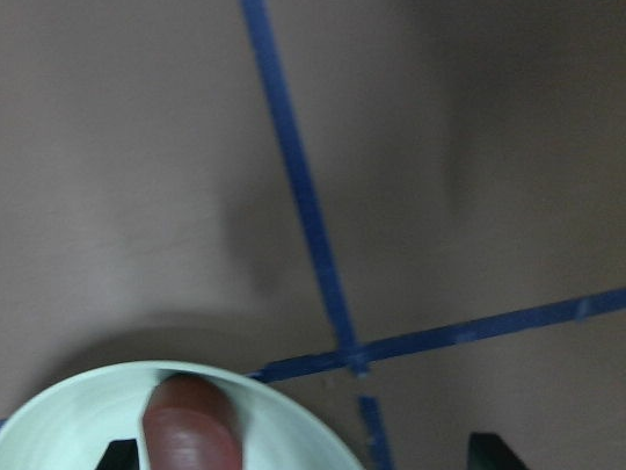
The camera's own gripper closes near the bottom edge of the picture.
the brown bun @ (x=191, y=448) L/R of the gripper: left
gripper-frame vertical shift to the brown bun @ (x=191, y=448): 24 mm down
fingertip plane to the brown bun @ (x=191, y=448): 53 mm
